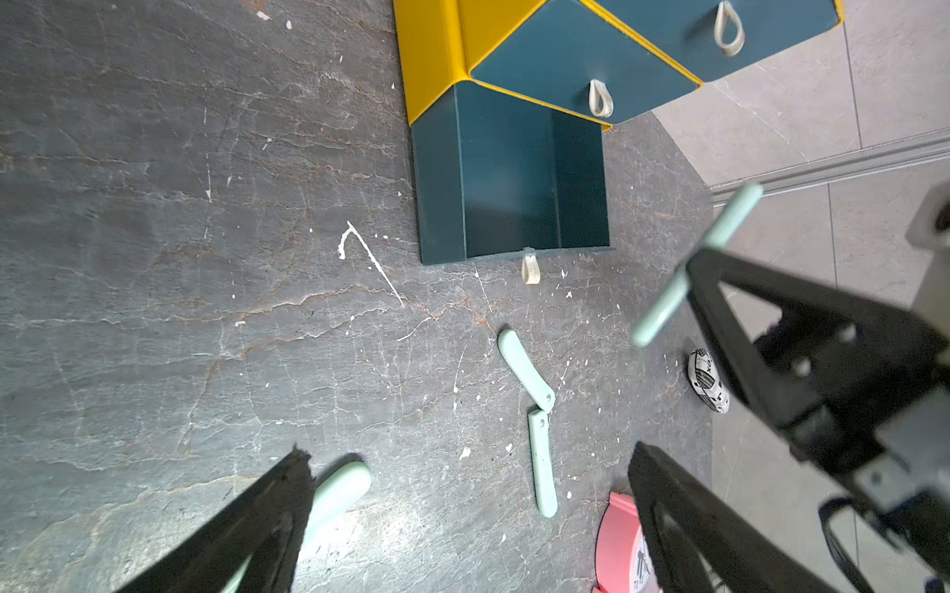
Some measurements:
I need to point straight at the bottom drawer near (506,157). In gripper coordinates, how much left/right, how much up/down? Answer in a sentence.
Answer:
You'd move 32 millimeters to the right and 45 millimeters up.
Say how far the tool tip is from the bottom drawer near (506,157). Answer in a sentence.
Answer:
The gap is 285 millimeters.
